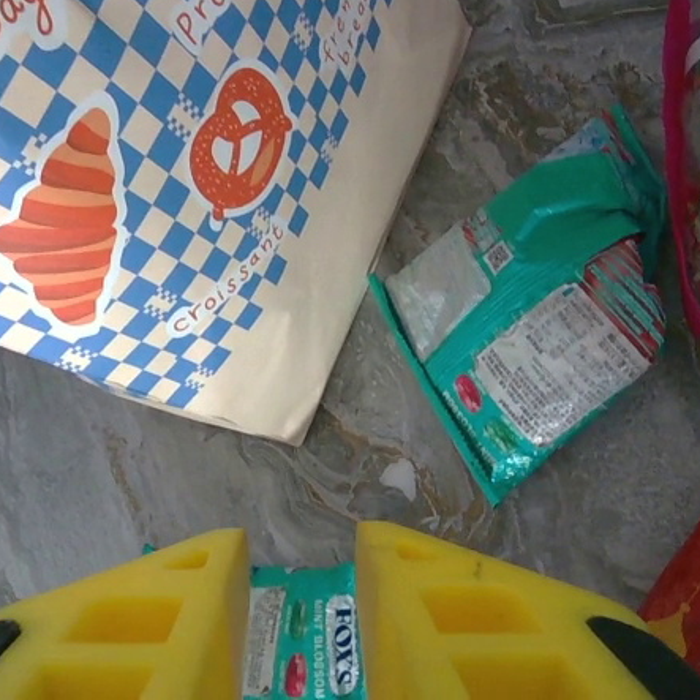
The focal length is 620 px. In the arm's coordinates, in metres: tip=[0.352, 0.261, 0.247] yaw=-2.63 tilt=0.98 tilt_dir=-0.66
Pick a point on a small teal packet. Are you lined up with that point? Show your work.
Small teal packet: at (297, 653)
Spot straight below the gripper: (563, 580)
Gap right in the picture ≈ -0.116 m
Gap up in the picture ≈ -0.028 m
Picture right, in the arm's axes = (cos(yaw), sin(yaw)) = (cos(-2.63), sin(-2.63)) = (-0.872, -0.490)
Picture up, in the arm's axes = (-sin(yaw), cos(yaw)) = (0.490, -0.872)
Move = gap right × picture right + gap up × picture up = -0.116 × (-0.872, -0.490) + (-0.028) × (0.490, -0.872) = (0.087, 0.081) m
Goal = tip + move = (0.352, 0.261) + (0.087, 0.081) = (0.439, 0.342) m
Length of the move = √(0.087² + 0.081²) = 0.119 m
Lined up (within 0.02 m)? 0.119 ≥ 0.02, so no
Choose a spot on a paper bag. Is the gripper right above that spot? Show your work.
Paper bag: at (310, 258)
Spot straight below the gripper: (563, 580)
Gap right in the picture ≈ -0.069 m
Gap up in the picture ≈ 0.140 m
Picture right, in the arm's axes = (cos(yaw), sin(yaw)) = (cos(-2.63), sin(-2.63)) = (-0.872, -0.490)
Picture up, in the arm's axes = (-sin(yaw), cos(yaw)) = (0.490, -0.872)
Move = gap right × picture right + gap up × picture up = -0.069 × (-0.872, -0.490) + 0.140 × (0.490, -0.872) = (0.129, -0.088) m
Goal = tip + move = (0.352, 0.261) + (0.129, -0.088) = (0.481, 0.173) m
Length of the move = √(0.129² + (-0.088)²) = 0.156 m
Lined up (within 0.02 m)? 0.156 ≥ 0.02, so no
